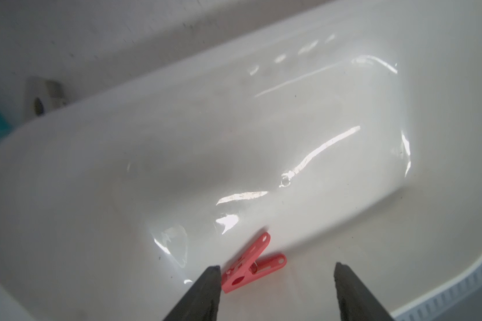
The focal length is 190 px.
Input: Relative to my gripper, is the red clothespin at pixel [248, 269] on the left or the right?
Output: left
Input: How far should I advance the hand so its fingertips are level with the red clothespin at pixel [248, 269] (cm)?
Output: About 4.6 cm.
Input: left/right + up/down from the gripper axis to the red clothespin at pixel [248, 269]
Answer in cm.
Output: Left: 1.3 cm; down: 7.0 cm.
